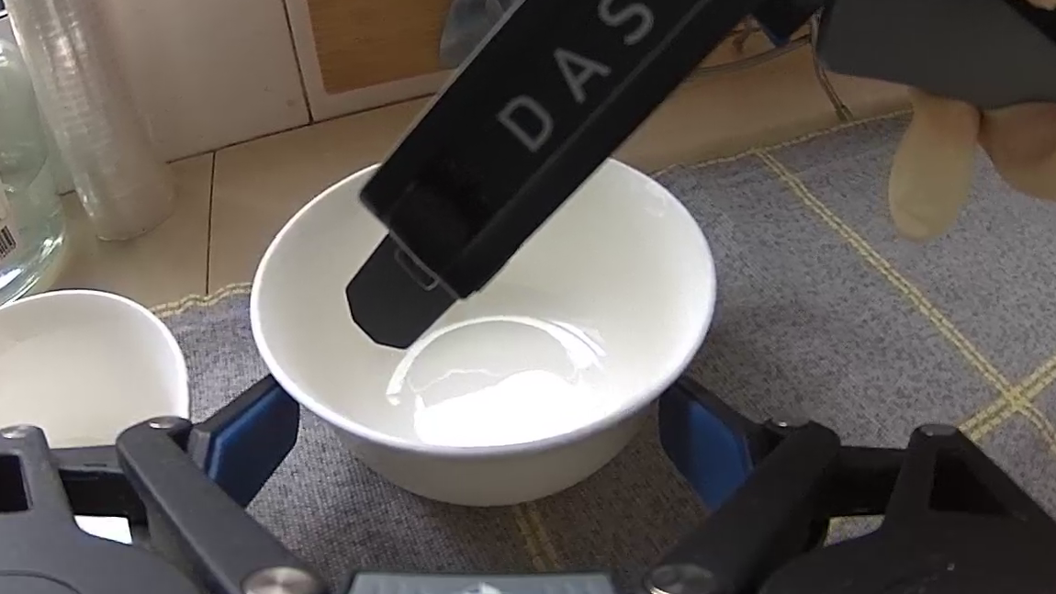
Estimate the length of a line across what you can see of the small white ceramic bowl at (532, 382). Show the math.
True size ~ 9.6 cm
Opposite edges: (257, 342), (707, 328)
Apparent size = sqrt((707 - 257)**2 + (342 - 328)**2) = 450 px
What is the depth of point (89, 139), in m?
0.263
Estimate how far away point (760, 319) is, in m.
0.206
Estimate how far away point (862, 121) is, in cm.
30.3
